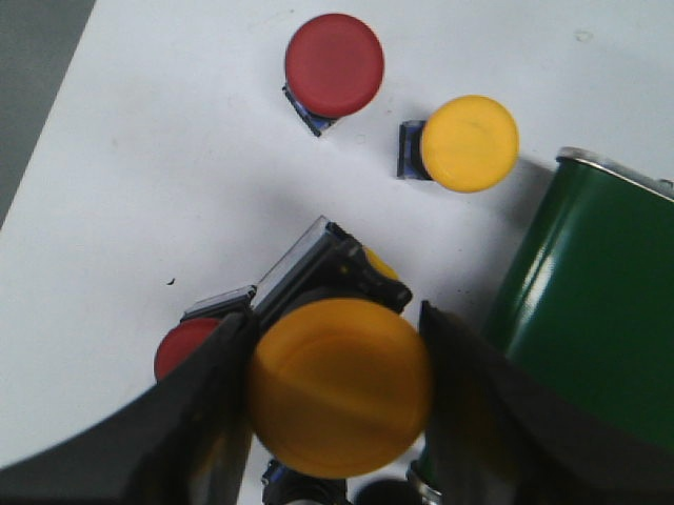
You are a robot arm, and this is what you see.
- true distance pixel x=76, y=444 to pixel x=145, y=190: 22 cm
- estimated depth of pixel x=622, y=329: 21 cm
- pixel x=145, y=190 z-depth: 27 cm
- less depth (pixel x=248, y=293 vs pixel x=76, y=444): pixel x=76, y=444
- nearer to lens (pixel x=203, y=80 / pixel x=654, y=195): pixel x=654, y=195
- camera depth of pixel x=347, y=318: 11 cm
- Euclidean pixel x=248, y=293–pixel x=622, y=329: 17 cm
